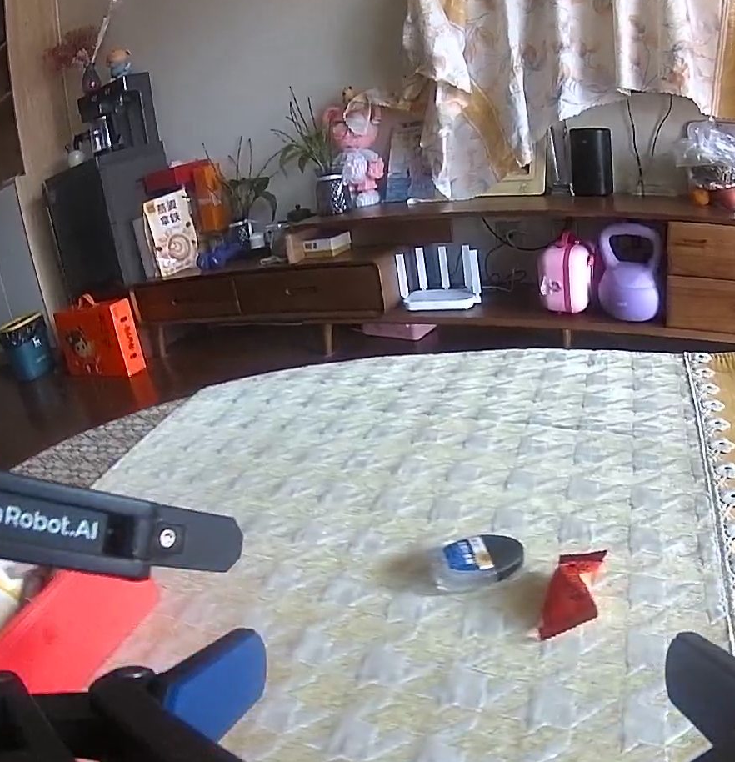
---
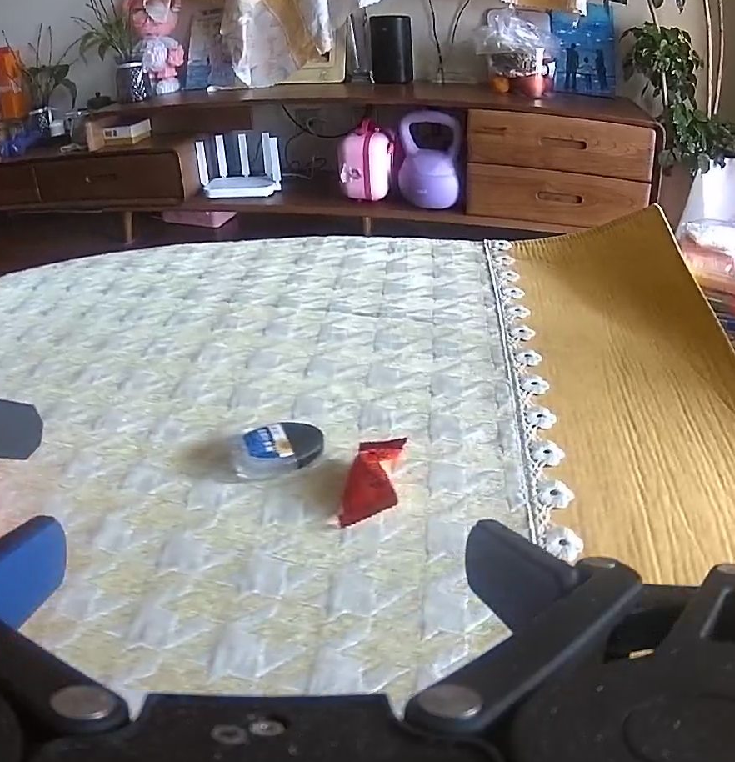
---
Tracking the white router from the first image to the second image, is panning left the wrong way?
no
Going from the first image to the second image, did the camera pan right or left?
right
